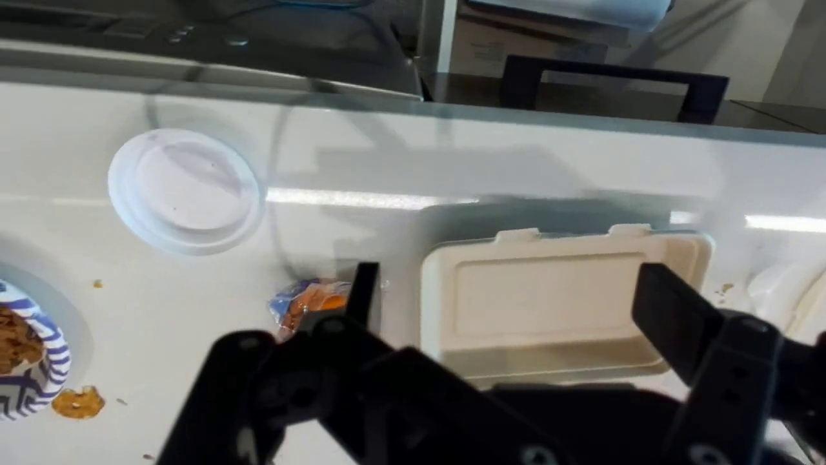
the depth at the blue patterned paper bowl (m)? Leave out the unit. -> 0.369
